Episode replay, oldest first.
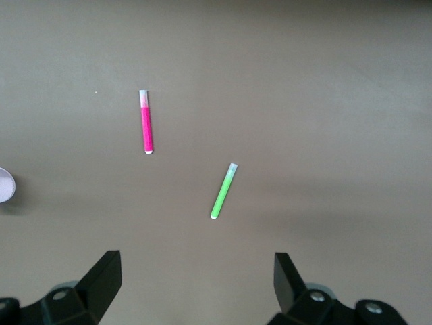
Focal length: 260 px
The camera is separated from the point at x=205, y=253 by 607 mm.
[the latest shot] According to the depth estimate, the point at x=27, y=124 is 558 mm from the camera.
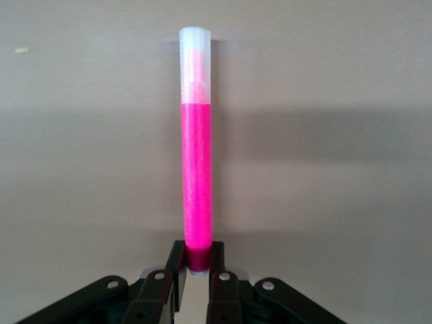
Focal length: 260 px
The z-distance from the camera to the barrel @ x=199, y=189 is 134 mm.
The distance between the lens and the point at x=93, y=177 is 167 mm.
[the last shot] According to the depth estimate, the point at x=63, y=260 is 186 mm from the camera.
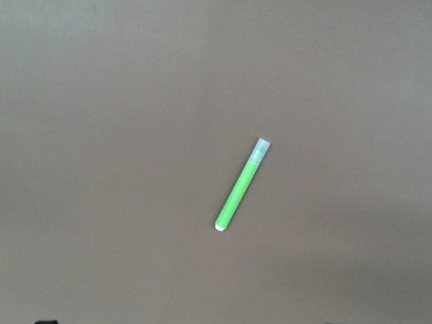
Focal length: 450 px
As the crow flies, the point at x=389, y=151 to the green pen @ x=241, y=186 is 195 mm.
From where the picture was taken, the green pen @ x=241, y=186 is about 580 mm away.
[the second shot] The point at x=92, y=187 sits 169 mm from the camera.
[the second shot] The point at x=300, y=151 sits 150 mm from the camera.
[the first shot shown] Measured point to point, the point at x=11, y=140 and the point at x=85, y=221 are 234 mm apart.
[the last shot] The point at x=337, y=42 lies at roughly 547 mm from the camera.
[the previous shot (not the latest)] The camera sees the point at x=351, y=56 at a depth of 135 mm.
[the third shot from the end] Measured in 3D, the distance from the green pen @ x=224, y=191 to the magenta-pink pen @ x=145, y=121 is 225 mm.
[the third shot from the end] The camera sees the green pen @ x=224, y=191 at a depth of 579 mm.
